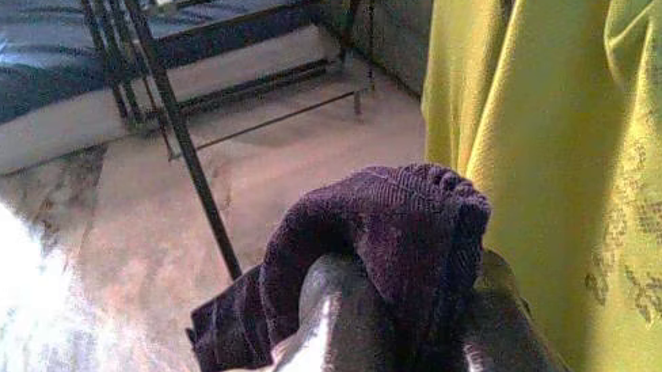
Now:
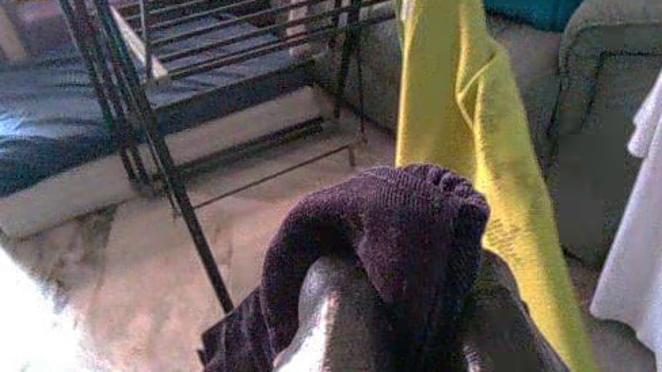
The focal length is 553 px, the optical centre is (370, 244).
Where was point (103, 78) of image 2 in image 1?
[95, 3]
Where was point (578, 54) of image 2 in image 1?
hidden
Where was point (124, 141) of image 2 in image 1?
[116, 75]
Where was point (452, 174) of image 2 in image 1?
on the gripper
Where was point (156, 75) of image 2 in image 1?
[160, 2]
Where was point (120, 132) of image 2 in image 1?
[112, 64]
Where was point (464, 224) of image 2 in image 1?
on the gripper
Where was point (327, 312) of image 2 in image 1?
on the gripper
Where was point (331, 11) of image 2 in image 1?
out of view
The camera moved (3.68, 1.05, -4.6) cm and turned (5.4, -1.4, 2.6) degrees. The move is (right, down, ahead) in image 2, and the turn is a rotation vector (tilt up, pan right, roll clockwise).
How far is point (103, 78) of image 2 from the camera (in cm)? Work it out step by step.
In image 1: (95, 3)
Lens distortion: small
With the camera's turn undone = (95, 3) rotated by (-5.4, 1.4, -2.6) degrees = (112, 77)
Shift in x = 112 - 103 = 9 px, too small to triangulate
Depth by eye ≈ 102.0 cm
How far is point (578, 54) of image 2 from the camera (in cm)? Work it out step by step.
In image 1: hidden, so can't triangulate
Depth by eye ≈ 86.0 cm
